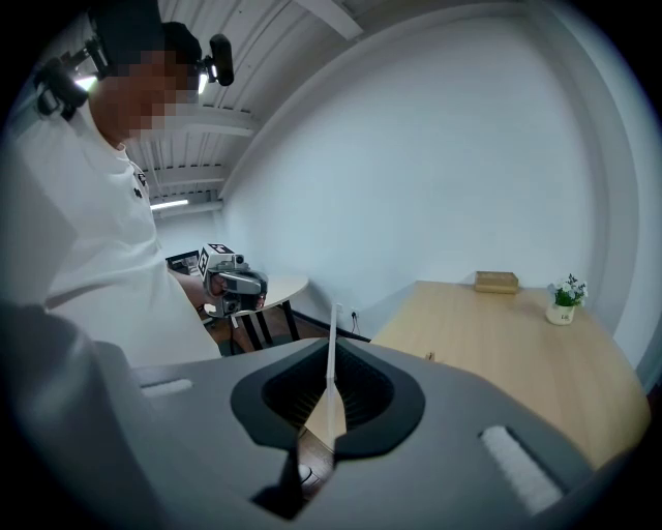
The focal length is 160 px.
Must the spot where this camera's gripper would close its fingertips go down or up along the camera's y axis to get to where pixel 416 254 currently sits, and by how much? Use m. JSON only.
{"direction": "up", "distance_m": 0.103}

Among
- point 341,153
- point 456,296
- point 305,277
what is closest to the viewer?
point 456,296

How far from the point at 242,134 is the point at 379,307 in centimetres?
278.5

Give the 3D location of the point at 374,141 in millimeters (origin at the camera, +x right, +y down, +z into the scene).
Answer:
(305, -843, 914)

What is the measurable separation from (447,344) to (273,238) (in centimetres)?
220.5

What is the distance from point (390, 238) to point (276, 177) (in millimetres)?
1581

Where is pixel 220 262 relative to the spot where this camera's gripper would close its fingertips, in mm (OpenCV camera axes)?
(-245, -51, 206)

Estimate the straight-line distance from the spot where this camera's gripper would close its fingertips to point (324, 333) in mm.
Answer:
1908

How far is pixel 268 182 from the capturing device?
1907 millimetres

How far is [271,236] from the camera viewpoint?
2186 mm

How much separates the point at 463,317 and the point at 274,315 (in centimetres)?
252.9

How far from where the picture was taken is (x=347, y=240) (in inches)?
51.87

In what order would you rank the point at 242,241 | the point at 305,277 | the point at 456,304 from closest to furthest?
1. the point at 456,304
2. the point at 305,277
3. the point at 242,241

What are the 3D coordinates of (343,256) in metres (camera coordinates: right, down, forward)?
(0.112, -0.048, 1.385)

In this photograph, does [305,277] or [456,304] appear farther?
[305,277]

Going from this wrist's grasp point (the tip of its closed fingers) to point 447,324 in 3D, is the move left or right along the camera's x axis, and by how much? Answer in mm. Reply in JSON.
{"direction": "right", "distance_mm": 467}

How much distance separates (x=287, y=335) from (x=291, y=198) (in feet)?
5.572

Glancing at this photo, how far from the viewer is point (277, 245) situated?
2124 millimetres

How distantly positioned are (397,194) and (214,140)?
3030mm

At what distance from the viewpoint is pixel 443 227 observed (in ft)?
2.640

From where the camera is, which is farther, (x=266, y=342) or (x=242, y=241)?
(x=242, y=241)

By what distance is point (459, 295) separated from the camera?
0.676 m

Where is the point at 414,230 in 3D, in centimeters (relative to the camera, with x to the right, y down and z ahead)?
(53.4, -20.2, 92.8)

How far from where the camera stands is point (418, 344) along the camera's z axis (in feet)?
1.517

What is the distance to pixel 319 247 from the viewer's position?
1571mm

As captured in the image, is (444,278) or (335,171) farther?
(335,171)

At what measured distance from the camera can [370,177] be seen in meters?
1.023
